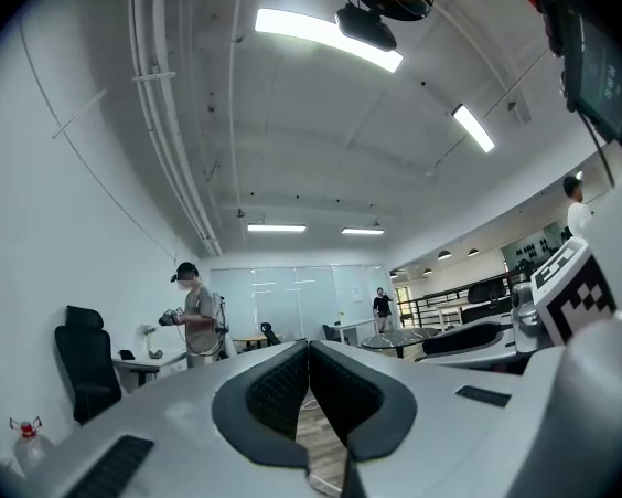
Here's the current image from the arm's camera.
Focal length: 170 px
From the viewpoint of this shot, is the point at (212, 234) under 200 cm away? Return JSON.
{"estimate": false}
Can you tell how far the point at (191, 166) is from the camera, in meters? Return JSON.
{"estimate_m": 2.376}
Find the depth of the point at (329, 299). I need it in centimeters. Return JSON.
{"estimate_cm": 425.4}
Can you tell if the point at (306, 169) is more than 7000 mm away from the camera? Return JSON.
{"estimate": false}
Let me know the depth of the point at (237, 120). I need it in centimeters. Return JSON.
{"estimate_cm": 203.0}
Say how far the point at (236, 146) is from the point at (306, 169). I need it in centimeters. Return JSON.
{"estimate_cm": 136.2}
